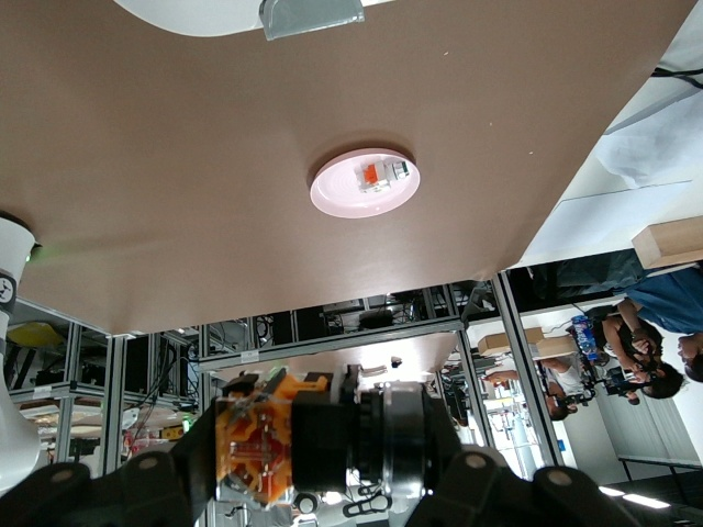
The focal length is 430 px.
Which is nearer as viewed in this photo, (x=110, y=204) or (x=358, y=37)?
(x=358, y=37)

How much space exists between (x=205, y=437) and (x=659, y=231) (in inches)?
50.55

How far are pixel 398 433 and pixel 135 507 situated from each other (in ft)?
0.226

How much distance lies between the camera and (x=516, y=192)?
2.671 ft

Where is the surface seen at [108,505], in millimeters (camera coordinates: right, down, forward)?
(-60, 58, 102)

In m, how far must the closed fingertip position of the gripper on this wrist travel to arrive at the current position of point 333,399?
0.039

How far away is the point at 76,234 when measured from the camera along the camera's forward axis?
72.3 cm

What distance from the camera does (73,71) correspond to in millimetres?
441

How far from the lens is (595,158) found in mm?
763

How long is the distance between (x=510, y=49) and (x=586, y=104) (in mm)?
185

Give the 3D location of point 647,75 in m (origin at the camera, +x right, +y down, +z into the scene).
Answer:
(0.395, -0.261, 0.570)

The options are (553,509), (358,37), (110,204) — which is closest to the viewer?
(553,509)

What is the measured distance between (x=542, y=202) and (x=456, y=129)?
35.1 centimetres

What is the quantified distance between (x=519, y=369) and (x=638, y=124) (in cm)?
67.7

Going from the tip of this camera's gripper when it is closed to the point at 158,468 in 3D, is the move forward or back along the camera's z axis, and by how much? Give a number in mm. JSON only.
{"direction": "back", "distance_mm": 57}

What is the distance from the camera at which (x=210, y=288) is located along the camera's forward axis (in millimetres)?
1020

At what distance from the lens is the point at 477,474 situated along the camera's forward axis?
0.343 ft

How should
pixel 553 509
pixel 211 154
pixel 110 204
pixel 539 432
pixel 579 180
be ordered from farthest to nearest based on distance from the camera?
pixel 539 432 > pixel 579 180 > pixel 110 204 > pixel 211 154 > pixel 553 509

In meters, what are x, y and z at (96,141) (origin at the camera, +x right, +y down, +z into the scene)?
(-0.328, -0.161, 0.534)

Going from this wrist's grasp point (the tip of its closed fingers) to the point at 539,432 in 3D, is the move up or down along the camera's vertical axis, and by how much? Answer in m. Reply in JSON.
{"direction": "down", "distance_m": 0.346}

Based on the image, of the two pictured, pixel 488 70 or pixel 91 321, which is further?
pixel 91 321

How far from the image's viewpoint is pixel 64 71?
440 millimetres

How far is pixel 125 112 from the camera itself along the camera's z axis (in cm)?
50.1

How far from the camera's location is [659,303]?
79.31 inches

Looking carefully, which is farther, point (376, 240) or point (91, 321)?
point (91, 321)

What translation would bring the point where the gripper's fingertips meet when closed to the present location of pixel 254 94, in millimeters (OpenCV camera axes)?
(-110, -269, 341)

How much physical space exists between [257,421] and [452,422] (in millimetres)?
61
